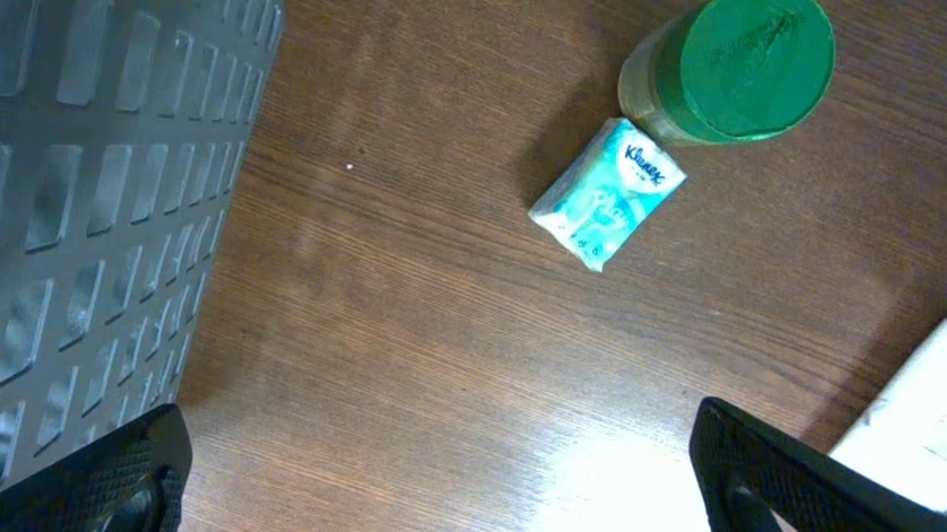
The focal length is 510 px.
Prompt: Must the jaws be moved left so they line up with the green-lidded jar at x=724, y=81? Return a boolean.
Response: False

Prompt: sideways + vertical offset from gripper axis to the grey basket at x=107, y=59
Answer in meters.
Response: To line the gripper up with the grey basket at x=107, y=59 in its own frame, it should move 0.081 m to the left and 0.060 m up.

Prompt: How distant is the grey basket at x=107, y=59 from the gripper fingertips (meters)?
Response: Something like 0.117 m.

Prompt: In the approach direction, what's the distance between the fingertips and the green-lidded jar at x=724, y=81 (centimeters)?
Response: 15.7 cm along the approach axis.

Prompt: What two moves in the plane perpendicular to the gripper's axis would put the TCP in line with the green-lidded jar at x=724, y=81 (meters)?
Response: Go 0.121 m to the right and 0.041 m up.

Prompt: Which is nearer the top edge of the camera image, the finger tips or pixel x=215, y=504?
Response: The finger tips are closer to the top edge than pixel x=215, y=504.

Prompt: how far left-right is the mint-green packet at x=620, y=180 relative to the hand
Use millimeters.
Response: From here, 95 mm to the right.

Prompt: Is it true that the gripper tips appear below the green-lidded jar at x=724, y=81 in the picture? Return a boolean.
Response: True.

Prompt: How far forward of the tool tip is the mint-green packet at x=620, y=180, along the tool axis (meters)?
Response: Close to 0.194 m.

